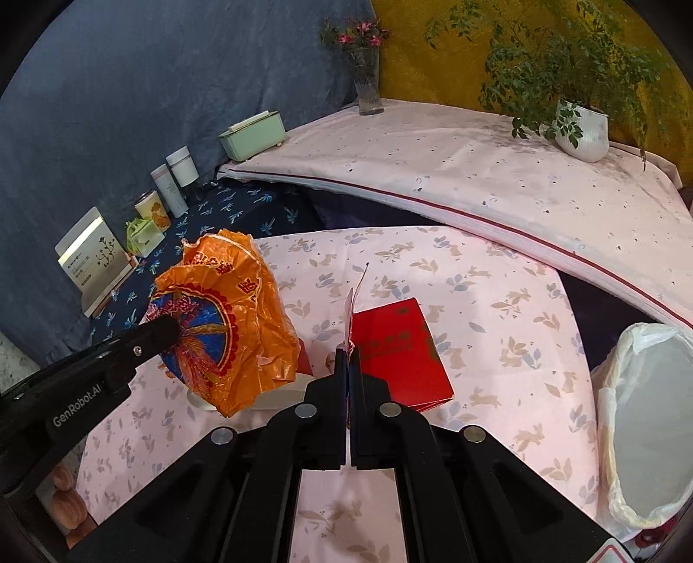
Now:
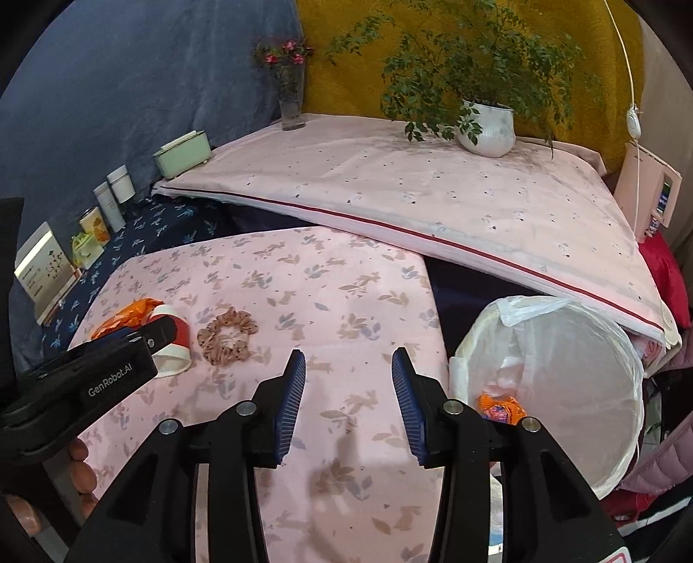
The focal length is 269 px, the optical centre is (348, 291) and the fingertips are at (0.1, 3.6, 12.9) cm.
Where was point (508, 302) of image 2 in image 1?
[639, 329]
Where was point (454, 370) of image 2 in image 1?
[608, 402]
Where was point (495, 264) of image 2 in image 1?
[626, 289]
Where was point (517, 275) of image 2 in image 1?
[642, 302]
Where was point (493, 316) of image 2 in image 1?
[630, 344]
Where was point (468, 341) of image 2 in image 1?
[614, 371]
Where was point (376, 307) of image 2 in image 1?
[533, 331]
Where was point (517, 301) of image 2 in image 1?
[644, 328]
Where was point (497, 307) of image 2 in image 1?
[631, 335]
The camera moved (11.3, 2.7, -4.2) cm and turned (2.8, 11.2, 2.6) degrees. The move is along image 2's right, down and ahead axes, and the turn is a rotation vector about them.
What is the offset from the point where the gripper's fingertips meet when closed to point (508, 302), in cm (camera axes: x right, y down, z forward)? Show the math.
In image 1: (639, 329)
Lens distortion: too large to triangulate
Estimated depth ~ 25.8 cm
Right of the camera ~ 17.6 cm
Down from the camera ~ 1.2 cm
Offset = (right, down, depth) - fingertips = (17.6, 1.2, 25.8) - (0.1, 3.6, 12.9) = (17.5, -2.4, 12.9) cm
Between the fingers? no
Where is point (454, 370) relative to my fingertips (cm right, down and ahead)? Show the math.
In image 1: (608, 402)
Lens distortion: too large to triangulate
Estimated depth ~ 21.9 cm
Right of the camera ~ 9.5 cm
Down from the camera ~ 7.1 cm
Offset = (right, down, depth) - fingertips = (9.5, 7.1, 21.9) - (0.1, 3.6, 12.9) = (9.4, 3.5, 9.0) cm
Between the fingers? no
